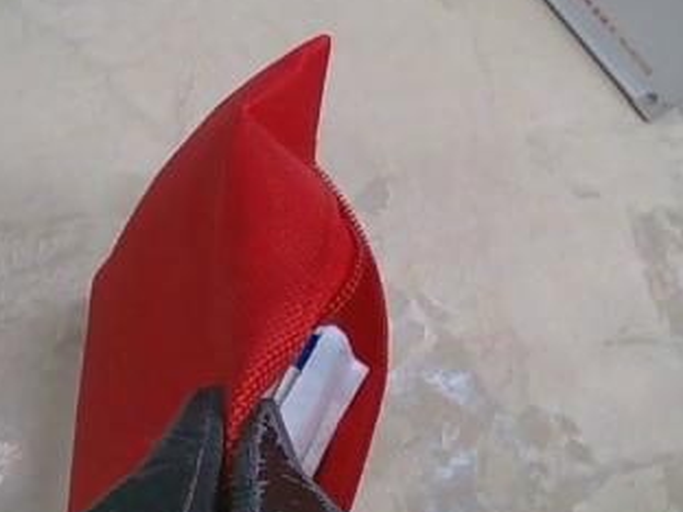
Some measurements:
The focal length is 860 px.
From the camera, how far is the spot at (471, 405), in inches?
14.5 in.
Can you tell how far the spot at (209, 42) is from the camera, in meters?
0.377 m.
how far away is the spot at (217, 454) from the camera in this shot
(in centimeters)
11.3 cm.
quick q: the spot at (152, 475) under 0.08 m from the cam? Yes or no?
No.
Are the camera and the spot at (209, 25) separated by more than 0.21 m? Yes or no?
Yes.
